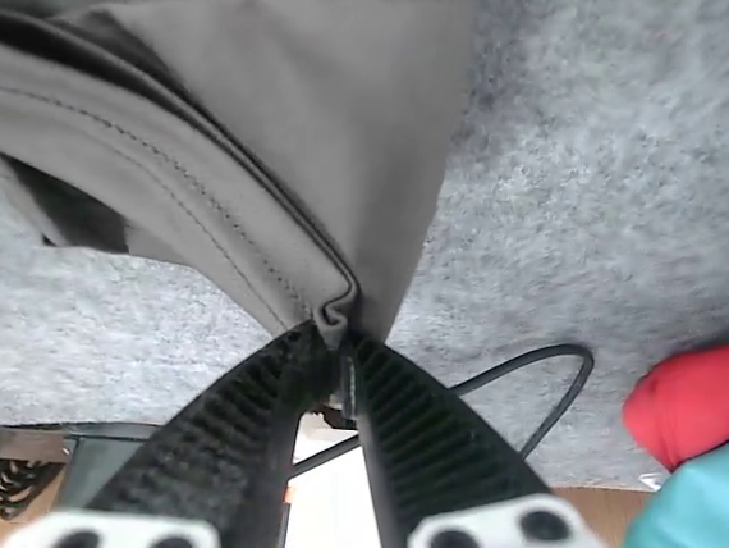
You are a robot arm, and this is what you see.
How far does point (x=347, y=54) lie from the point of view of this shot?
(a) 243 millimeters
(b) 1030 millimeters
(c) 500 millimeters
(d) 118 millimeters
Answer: d
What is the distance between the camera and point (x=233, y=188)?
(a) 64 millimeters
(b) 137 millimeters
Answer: b
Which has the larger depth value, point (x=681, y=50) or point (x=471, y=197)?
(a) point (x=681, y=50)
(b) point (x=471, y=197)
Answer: b
